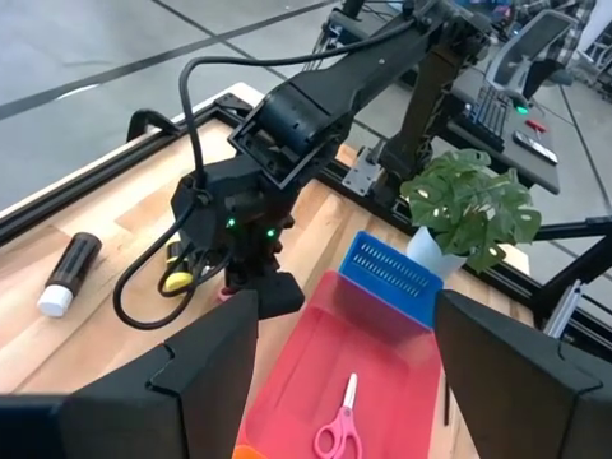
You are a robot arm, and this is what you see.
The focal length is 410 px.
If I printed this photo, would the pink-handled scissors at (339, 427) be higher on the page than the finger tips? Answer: no
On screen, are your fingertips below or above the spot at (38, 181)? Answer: below
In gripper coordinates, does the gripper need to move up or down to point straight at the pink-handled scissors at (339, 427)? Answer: down
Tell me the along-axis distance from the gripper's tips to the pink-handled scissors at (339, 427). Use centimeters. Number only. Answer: 26.7
